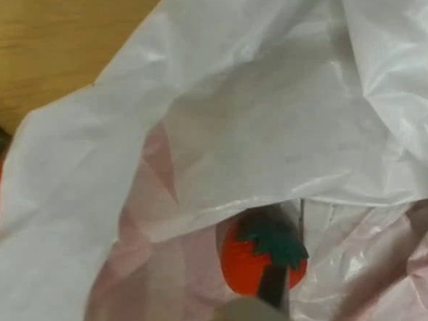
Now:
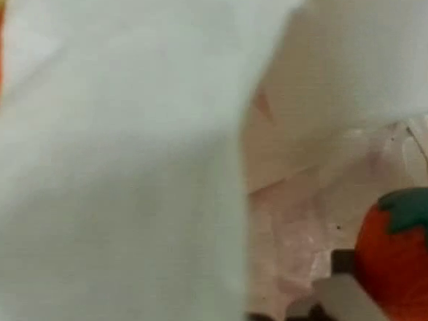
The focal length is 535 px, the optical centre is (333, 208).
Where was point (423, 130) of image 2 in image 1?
[295, 198]
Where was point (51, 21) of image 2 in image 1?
[31, 185]
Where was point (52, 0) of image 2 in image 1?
[32, 173]
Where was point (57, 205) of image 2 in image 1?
[29, 290]
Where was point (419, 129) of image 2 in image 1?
[292, 197]
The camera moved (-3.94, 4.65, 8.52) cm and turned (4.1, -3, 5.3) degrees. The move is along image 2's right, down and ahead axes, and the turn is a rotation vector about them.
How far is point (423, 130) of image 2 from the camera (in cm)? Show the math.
Same point in image 1: (295, 198)
Lens distortion: small
Corrected for the turn = (295, 198) rotated by (-4.1, 3, -5.3) degrees = (324, 239)
Shift in y = 239 - 130 = 109 px
Pixels from centre = 239 - 208 = 31 px
Depth = (focal length * move down - pixels from centre * move ahead) / shift = (535 * 4.65 - 31 * 8.52) / 109 = (2487.75 - 264.12) / 109 = 2223.63 / 109 = 20.4 cm
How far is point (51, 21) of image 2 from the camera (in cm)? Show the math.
Same point in image 1: (31, 185)
Lens distortion: small
Corrected for the turn = (31, 185) rotated by (-4.1, 3, -5.3) degrees = (67, 249)
Shift in y = 249 - 21 = 228 px
Pixels from centre = 249 - 208 = 41 px
Depth = (focal length * move down - pixels from centre * move ahead) / shift = (535 * 4.65 - 41 * 8.52) / 228 = (2487.75 - 349.32) / 228 = 2138.43 / 228 = 9.4 cm
